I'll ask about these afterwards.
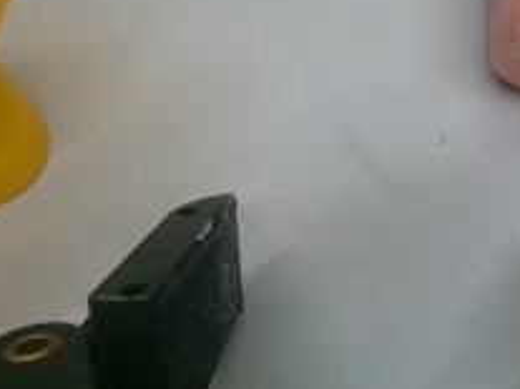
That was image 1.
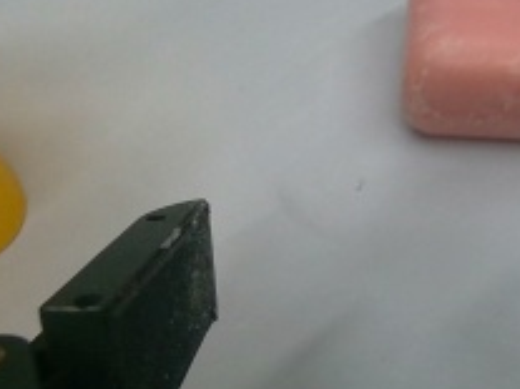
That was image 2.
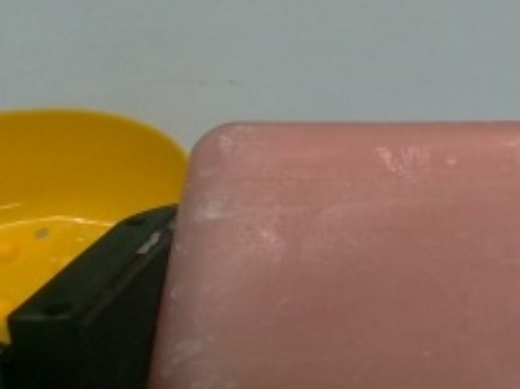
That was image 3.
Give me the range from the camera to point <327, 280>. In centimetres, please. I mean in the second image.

About 12.8 centimetres.

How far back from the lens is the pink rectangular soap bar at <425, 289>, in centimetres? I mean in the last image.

About 6.3 centimetres.

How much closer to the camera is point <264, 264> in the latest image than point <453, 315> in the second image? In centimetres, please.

4.8 centimetres.

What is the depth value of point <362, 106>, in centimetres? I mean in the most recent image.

About 24.9 centimetres.

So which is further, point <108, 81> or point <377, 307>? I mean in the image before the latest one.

Point <108, 81>.

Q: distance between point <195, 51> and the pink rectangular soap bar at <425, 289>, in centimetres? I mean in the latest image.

About 24.1 centimetres.

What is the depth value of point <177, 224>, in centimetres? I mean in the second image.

About 8.5 centimetres.

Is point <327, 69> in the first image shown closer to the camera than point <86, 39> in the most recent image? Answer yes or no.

Yes.

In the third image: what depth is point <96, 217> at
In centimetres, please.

About 19.7 centimetres.

